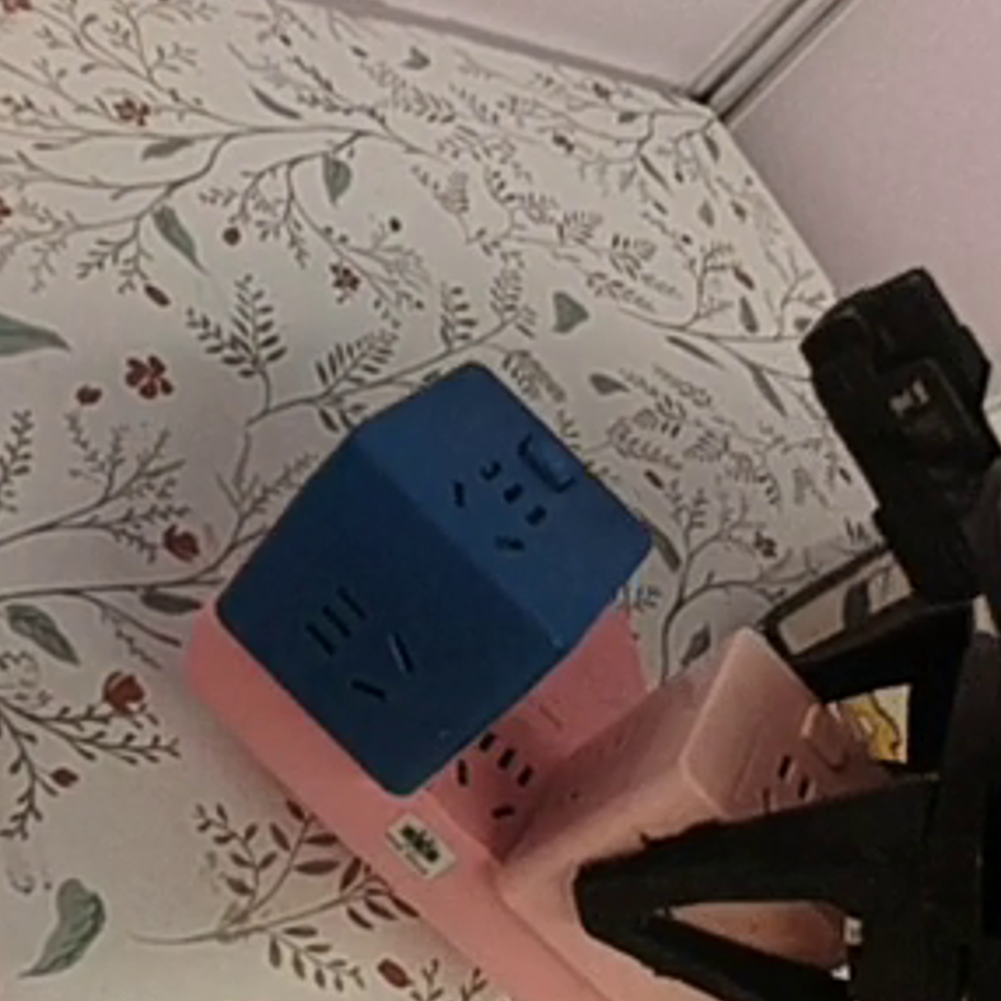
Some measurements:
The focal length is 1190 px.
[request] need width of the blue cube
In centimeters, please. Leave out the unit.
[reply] 8
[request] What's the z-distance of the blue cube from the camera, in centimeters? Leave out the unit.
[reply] 22
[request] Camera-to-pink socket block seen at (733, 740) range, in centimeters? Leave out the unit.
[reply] 23
